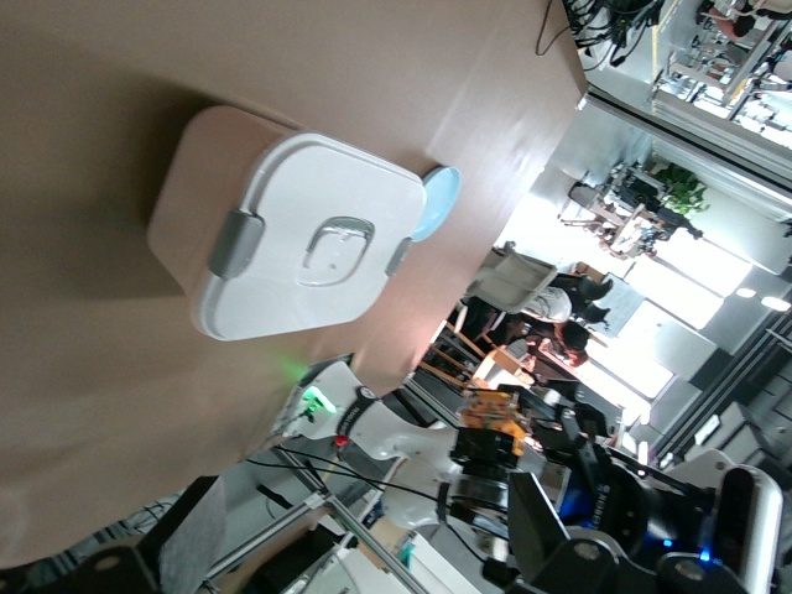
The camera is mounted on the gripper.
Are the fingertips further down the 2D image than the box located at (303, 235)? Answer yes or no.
yes
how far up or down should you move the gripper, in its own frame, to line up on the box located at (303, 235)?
10.2cm up
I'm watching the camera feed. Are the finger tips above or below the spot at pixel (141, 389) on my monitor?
below
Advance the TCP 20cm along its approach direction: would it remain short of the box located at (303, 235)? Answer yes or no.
yes
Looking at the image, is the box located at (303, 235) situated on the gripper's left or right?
left
